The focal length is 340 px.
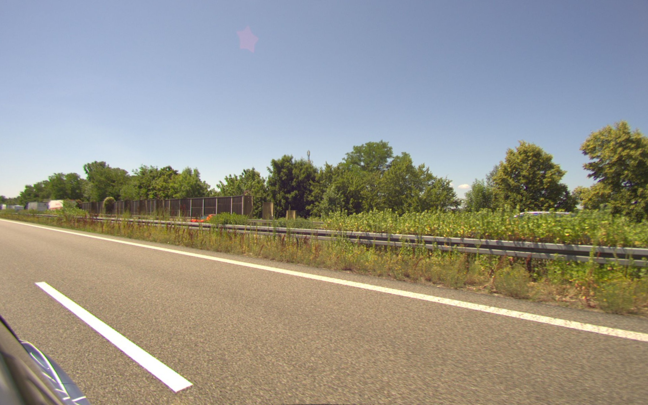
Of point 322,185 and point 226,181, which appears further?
point 226,181

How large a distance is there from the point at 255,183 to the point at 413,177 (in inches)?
1095

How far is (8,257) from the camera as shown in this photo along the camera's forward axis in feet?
33.8

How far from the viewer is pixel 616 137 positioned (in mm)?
24309

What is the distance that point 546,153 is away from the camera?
27.8 metres

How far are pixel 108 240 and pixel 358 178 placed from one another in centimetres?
2769

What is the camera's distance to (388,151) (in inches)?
1729

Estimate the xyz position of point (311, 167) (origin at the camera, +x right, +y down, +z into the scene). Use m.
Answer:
(-1.12, -4.55, 47.24)

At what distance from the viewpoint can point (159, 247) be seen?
12.5 meters

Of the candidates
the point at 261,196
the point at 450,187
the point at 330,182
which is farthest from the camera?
the point at 261,196

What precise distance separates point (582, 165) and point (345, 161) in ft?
93.3

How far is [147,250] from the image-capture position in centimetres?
1170

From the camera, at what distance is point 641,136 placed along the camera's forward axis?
23694 mm

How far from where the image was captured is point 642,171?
2383 cm

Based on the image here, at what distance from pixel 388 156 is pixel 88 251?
37.6 m

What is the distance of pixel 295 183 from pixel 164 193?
33.7m

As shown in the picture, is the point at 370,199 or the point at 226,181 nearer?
the point at 370,199

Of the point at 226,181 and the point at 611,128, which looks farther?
the point at 226,181

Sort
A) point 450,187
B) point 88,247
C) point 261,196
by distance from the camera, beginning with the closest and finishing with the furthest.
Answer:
1. point 88,247
2. point 450,187
3. point 261,196

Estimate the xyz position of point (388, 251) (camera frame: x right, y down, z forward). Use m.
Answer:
(1.75, 1.24, 8.47)

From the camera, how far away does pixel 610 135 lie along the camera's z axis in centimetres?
2482

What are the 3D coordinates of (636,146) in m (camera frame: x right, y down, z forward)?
(22.35, -3.72, 23.68)

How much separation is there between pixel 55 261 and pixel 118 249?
8.53 ft
